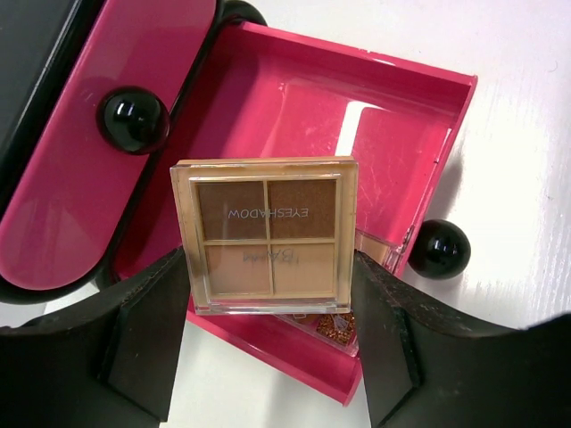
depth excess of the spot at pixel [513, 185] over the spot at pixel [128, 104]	3 in
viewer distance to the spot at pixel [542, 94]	9 in
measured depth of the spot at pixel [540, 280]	8 in
